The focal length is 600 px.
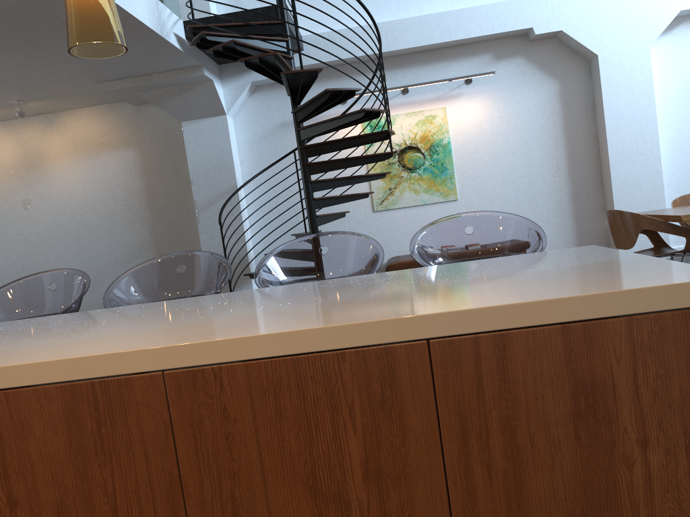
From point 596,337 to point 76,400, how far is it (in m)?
1.09

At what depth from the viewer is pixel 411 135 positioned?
25.3 ft

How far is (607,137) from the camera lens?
7.23m

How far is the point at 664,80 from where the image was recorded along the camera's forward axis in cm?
739

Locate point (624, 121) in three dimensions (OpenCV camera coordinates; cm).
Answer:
(336, -165, 719)

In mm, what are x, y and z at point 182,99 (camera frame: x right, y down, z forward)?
(-2015, -1965, 7401)

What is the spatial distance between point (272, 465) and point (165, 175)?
288 inches

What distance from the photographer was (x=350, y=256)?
8.38 feet

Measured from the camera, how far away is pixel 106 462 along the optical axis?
1292mm

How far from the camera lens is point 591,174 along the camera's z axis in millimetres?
7567

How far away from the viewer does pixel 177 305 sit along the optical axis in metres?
1.98

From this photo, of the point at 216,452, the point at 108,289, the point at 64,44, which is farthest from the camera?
the point at 64,44

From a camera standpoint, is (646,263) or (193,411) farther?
(646,263)

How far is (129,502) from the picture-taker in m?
1.30

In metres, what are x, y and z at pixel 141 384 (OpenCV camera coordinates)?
(-0.43, 0.27, 1.27)

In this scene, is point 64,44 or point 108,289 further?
point 64,44

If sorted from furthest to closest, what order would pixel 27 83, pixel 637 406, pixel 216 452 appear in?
1. pixel 27 83
2. pixel 216 452
3. pixel 637 406

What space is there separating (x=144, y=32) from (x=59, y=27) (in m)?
0.73

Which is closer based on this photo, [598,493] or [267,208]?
[598,493]

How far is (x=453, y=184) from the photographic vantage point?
7.72 m

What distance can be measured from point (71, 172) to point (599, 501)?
831 cm

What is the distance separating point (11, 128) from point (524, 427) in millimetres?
8802

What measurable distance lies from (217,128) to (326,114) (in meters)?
1.41
